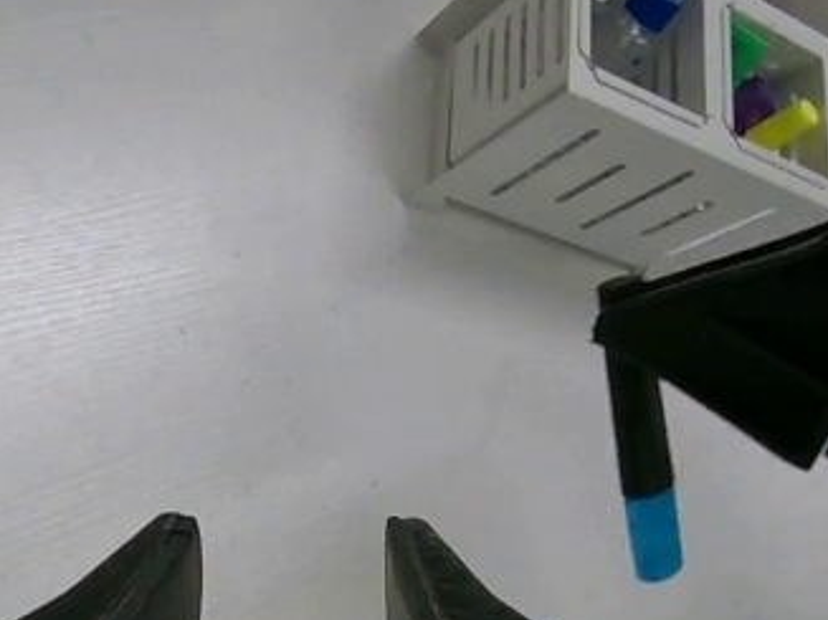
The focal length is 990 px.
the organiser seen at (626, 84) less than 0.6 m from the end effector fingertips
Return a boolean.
True
